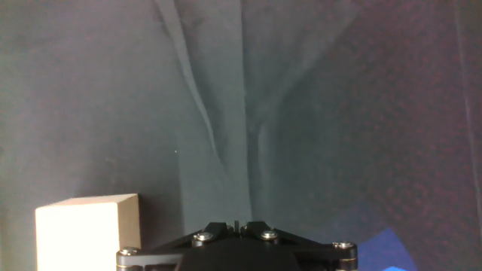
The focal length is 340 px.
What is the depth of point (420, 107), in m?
0.318
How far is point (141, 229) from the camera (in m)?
0.304
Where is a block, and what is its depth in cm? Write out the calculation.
Pixel: (86, 226)
Edges: (36, 236), (139, 231)
Apparent span = √((139 - 36)² + (236 - 231)²) = 103 px
Physical span ≈ 7.8 cm
Distance = focal length · physical span / apparent span = 340 · 7.8 / 103 = 25.7 cm
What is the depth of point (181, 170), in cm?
30.9
